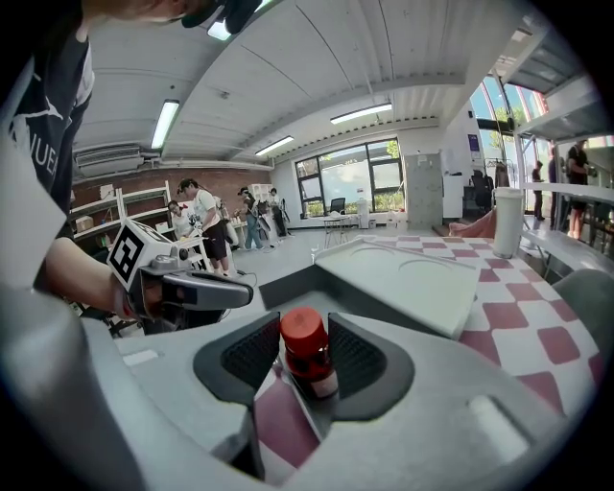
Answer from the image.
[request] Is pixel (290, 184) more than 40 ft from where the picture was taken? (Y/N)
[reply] N
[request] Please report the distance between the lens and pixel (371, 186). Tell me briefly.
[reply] Depth: 12.9 ft.
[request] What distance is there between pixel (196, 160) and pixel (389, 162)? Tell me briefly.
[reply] Somewhere around 17.1 ft.
